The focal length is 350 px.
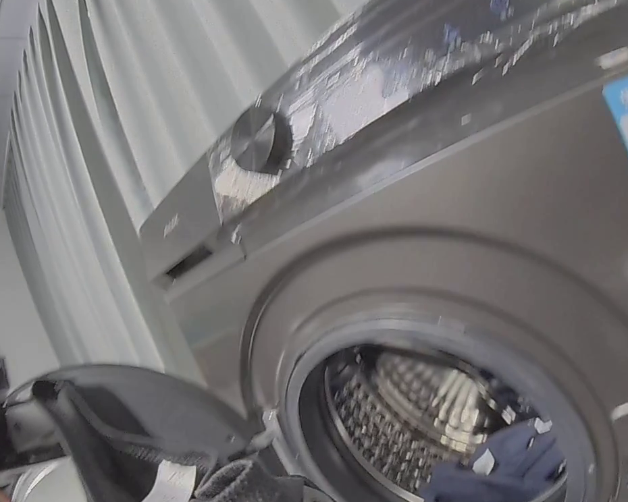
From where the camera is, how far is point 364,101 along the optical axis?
0.782 ft

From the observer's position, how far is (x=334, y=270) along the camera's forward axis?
30.7cm

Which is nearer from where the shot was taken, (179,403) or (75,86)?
(179,403)

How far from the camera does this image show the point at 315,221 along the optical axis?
293mm

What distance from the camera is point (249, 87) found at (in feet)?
3.159

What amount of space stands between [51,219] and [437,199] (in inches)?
95.87

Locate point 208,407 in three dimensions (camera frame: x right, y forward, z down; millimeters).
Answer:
(-127, 383, 188)

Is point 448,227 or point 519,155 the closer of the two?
point 519,155

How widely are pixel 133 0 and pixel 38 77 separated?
43.97 inches

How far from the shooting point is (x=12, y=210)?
3.094 meters

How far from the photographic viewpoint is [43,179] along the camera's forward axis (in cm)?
190.2

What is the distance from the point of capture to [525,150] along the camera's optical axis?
193 millimetres

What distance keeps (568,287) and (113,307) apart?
176.3 centimetres

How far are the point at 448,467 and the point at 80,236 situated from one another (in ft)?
6.165

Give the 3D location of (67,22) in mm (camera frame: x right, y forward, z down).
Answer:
(-1285, 1479, -1295)

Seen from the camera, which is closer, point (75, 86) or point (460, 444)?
point (460, 444)

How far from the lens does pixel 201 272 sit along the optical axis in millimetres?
410

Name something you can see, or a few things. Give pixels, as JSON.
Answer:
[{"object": "garment", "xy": [177, 461]}]
